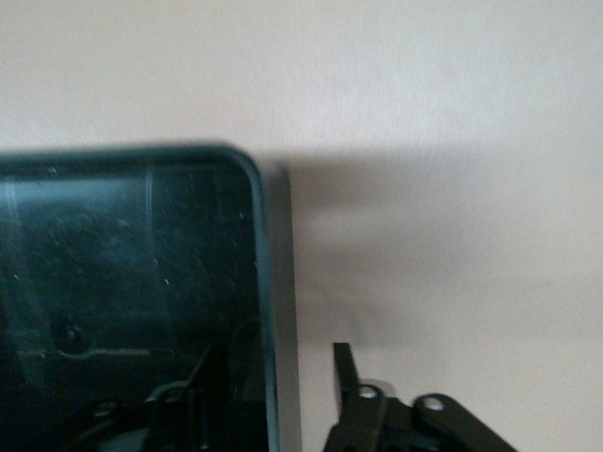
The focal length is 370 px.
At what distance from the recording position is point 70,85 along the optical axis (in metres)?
0.206

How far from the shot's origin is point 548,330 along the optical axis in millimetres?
201

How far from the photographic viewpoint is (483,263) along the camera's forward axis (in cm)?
19.8

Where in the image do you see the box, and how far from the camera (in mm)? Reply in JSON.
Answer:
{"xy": [123, 282], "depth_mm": 207}

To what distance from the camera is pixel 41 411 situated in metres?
0.229

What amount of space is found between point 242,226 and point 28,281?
0.442 feet

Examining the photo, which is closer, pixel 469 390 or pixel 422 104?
pixel 422 104

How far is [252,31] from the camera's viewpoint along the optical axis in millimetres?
188

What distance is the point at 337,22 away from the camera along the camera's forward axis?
182 millimetres

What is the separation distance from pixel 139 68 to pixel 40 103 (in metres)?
0.066

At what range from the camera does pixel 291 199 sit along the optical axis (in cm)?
20.7

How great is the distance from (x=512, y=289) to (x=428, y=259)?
0.160 feet

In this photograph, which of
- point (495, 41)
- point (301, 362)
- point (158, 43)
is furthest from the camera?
point (301, 362)

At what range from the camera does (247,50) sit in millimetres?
190

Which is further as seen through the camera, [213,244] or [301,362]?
[301,362]

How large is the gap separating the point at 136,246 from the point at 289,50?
13.4 centimetres

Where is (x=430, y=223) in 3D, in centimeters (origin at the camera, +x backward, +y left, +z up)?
(-19.8, -6.8, 0.2)

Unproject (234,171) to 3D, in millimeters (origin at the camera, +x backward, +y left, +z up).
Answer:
(-191, 37, 29)
